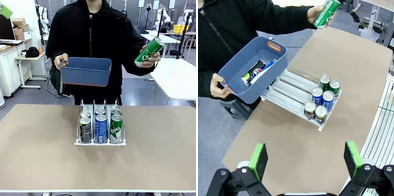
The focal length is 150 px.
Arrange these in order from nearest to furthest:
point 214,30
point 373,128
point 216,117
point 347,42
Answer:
point 214,30 < point 373,128 < point 347,42 < point 216,117

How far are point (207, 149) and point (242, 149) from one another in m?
1.361

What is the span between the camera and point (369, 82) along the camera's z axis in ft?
2.563

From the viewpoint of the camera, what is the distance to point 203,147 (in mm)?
1659

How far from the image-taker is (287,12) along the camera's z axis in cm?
62.8

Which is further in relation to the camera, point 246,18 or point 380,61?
point 380,61

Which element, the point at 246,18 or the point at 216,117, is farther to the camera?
the point at 216,117

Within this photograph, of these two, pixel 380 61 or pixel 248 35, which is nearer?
pixel 248 35

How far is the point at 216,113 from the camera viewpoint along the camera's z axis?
1878mm

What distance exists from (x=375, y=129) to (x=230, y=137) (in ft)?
5.328

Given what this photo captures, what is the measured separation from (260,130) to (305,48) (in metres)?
0.608

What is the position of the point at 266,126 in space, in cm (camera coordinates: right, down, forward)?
(-15.7, 14.8, 75.2)

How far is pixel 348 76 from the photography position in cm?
81.8

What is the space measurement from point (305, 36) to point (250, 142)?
206.1 cm

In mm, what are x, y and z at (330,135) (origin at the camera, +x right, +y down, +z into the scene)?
(166, 184, 683)

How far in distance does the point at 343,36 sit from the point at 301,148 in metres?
0.825

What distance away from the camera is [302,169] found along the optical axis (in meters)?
0.629

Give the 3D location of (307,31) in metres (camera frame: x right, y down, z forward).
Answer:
(0.182, -1.158, 2.364)

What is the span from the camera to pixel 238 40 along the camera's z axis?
0.670 m

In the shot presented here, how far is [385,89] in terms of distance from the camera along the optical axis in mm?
890

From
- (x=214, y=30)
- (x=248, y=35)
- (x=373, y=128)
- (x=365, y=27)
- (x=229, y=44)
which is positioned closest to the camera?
(x=214, y=30)

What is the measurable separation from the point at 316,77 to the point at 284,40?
68.35 inches

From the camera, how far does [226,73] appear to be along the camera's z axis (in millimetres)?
620
